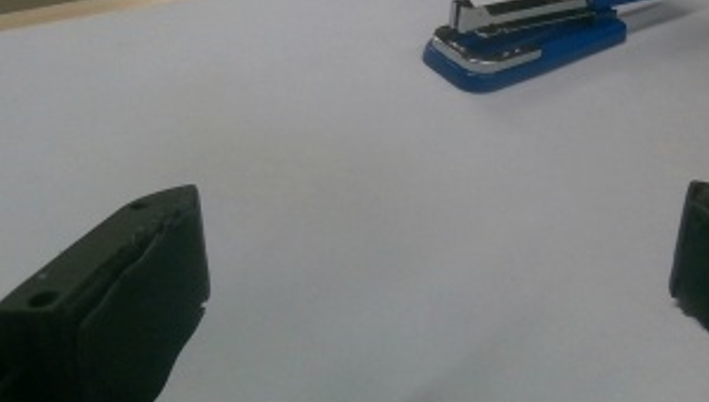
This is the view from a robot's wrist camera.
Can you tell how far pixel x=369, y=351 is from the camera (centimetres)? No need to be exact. Estimated at 17 cm.
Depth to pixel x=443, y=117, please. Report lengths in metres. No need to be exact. About 0.26 m from the camera.
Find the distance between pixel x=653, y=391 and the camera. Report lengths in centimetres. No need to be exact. Close to 15 cm.
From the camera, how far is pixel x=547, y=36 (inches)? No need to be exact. It's roughly 12 in from the lens.
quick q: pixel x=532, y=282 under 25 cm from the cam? Yes
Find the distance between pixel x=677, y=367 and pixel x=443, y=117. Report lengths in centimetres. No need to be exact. ~15 cm
